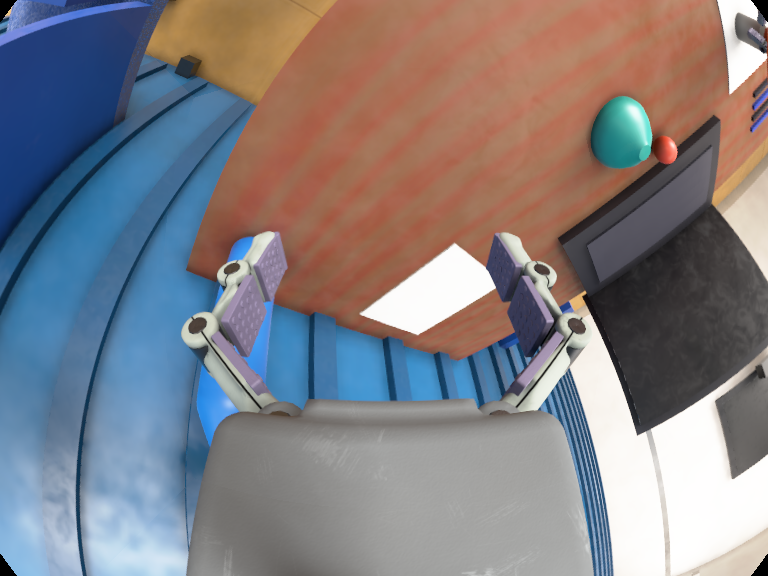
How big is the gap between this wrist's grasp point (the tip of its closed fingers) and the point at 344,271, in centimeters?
28.7

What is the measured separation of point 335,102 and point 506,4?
19.4 centimetres

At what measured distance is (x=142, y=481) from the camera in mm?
181

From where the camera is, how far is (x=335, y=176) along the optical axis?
0.953ft

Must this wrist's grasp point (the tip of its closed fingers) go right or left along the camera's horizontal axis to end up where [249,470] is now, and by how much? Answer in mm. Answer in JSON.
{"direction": "left", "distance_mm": 26}

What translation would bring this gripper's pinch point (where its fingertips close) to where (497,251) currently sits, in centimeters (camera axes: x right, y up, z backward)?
(5.3, -0.2, 1.1)

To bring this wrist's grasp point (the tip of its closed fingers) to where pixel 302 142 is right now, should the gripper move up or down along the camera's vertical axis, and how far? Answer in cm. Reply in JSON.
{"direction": "up", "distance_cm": 12.8}

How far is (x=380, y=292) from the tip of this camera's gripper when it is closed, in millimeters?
335

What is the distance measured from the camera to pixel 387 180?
0.303 metres

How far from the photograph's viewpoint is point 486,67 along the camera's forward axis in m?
0.200

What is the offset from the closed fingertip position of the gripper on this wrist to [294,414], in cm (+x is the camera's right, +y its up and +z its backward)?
(-2.4, -5.1, 7.6)

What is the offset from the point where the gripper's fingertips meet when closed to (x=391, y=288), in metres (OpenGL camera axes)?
(0.011, -0.021, -0.328)

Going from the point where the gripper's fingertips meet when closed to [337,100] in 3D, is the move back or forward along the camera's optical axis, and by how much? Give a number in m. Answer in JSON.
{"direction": "forward", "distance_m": 0.083}

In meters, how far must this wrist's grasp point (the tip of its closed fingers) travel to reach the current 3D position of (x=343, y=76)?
0.187

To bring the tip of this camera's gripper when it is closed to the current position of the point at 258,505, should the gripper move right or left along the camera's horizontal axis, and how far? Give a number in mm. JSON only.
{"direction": "left", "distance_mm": 23}

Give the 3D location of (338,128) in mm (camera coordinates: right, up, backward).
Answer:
(-45, 158, -245)

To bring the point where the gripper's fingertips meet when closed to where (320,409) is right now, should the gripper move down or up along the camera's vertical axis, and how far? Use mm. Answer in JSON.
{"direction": "down", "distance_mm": 46}

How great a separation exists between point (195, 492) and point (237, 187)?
0.358 metres

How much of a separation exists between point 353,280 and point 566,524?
0.421m

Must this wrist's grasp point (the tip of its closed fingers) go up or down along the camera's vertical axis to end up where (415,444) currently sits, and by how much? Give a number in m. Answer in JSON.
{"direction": "down", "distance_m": 0.048}
